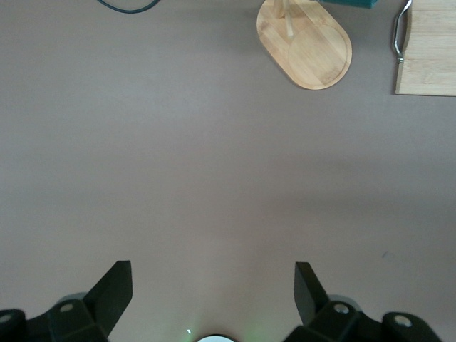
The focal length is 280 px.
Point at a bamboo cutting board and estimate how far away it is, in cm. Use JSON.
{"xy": [306, 42], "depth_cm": 56.0}
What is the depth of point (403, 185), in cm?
60.7
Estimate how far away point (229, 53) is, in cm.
58.4
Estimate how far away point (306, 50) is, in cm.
56.2
